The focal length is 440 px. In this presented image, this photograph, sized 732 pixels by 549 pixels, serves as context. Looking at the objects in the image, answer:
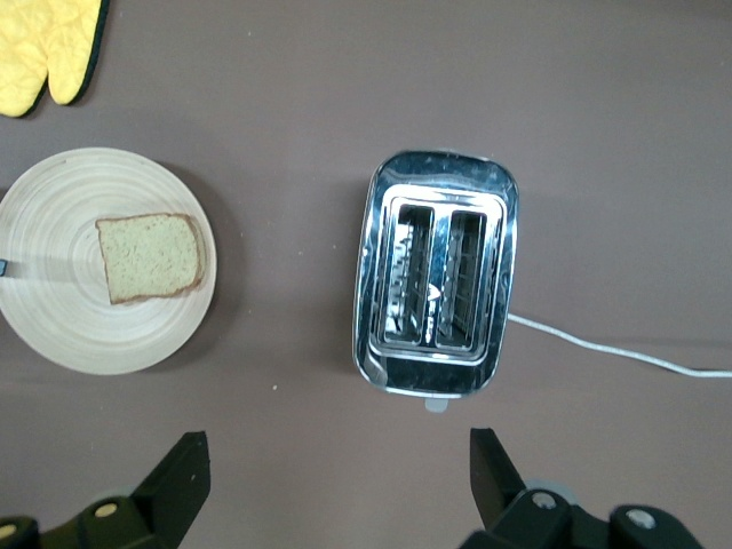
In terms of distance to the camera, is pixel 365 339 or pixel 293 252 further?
pixel 293 252

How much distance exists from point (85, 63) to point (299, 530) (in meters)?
0.72

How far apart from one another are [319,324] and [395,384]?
0.20 meters

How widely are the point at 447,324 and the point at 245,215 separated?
31.4 centimetres

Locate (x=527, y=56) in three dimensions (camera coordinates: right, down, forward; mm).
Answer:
(216, -299, 597)

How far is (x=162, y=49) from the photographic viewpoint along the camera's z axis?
60.0 cm

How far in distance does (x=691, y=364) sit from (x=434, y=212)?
0.47 m

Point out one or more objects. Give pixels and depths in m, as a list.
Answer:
- plate (57, 320): 0.606 m

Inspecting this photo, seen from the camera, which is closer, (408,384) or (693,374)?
(408,384)

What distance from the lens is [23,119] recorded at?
60.9cm

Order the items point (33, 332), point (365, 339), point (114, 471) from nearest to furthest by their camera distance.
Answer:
point (365, 339) < point (33, 332) < point (114, 471)

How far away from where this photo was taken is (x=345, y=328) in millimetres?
624

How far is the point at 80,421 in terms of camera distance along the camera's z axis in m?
0.64

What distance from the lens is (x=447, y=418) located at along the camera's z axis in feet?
2.07

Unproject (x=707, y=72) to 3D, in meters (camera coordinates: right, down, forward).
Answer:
(0.461, -0.277, 0.597)

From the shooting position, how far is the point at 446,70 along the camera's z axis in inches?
23.59

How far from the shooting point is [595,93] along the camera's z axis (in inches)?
23.61

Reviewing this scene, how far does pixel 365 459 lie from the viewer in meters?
0.64
